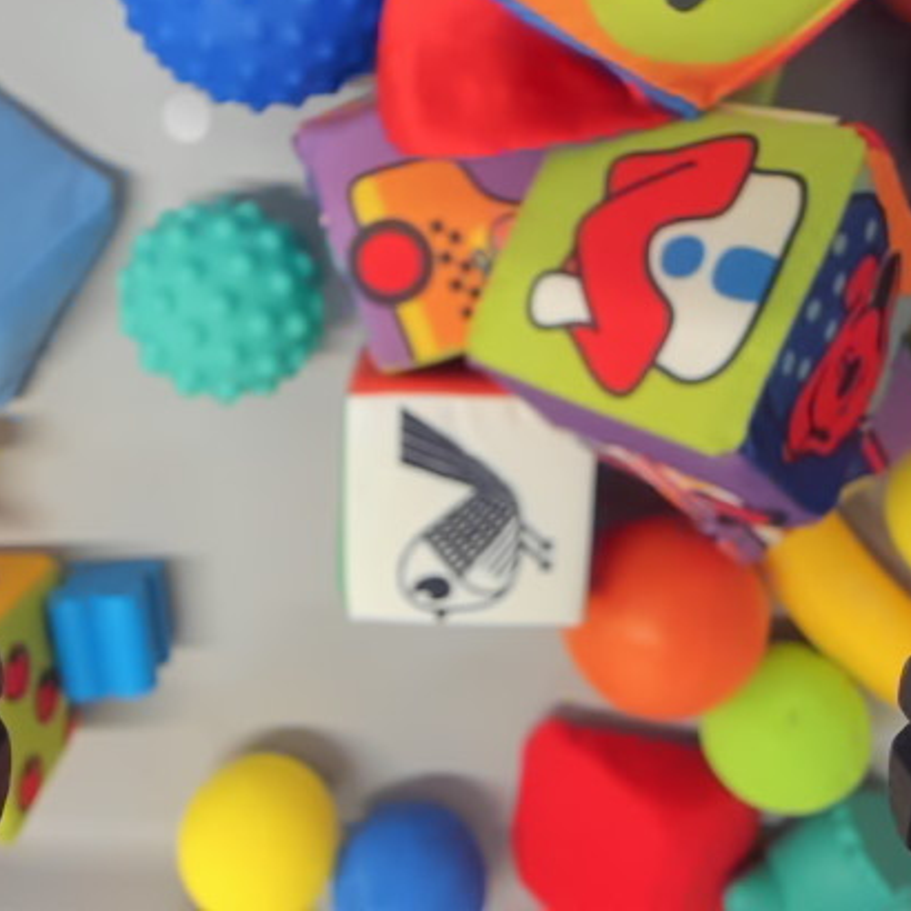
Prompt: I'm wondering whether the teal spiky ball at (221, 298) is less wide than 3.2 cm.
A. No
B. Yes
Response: A

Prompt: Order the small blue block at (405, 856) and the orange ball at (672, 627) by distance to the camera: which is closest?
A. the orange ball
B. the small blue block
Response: A

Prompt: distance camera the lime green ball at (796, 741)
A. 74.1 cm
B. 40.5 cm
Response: B

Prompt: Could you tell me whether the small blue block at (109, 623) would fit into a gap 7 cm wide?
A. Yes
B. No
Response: A

